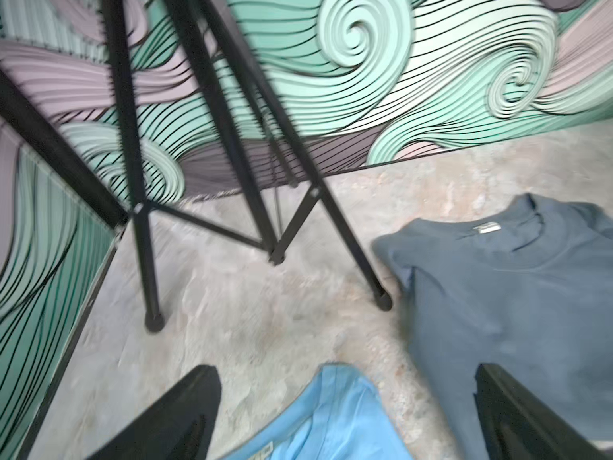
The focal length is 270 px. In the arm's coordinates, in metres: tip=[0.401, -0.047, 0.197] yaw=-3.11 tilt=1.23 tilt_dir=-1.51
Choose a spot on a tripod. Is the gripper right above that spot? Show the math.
Tripod: pixel (150, 272)
Spot straight below the gripper: (365, 436)
Offset right in the image ~ -0.194 m
Offset up in the image ~ 0.113 m
Image right, in the arm's axes = (cos(yaw), sin(yaw)) = (cos(-3.11), sin(-3.11)) = (-1.000, -0.032)
Image up, in the arm's axes = (-sin(yaw), cos(yaw)) = (0.032, -1.000)
Move = offset right * image right + offset up * image up = -0.194 * (-1.000, -0.032) + 0.113 * (0.032, -1.000) = (0.198, -0.107) m
New position = tip + move = (0.401, -0.047) + (0.198, -0.107) = (0.599, -0.154) m
Length of the move = sqrt(0.198**2 + (-0.107)**2) = 0.225 m
Lined up (within 0.02 m)? 0.225 >= 0.02, so no
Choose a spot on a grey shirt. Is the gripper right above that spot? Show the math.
Grey shirt: pixel (546, 305)
Spot straight below the gripper: (365, 436)
Offset right in the image ~ 0.196 m
Offset up in the image ~ 0.104 m
Image right, in the arm's axes = (cos(yaw), sin(yaw)) = (cos(-3.11), sin(-3.11)) = (-1.000, -0.032)
Image up, in the arm's axes = (-sin(yaw), cos(yaw)) = (0.032, -1.000)
Move = offset right * image right + offset up * image up = 0.196 * (-1.000, -0.032) + 0.104 * (0.032, -1.000) = (-0.193, -0.110) m
New position = tip + move = (0.401, -0.047) + (-0.193, -0.110) = (0.208, -0.157) m
Length of the move = sqrt((-0.193)**2 + (-0.110)**2) = 0.222 m
Lined up (within 0.02 m)? 0.222 >= 0.02, so no
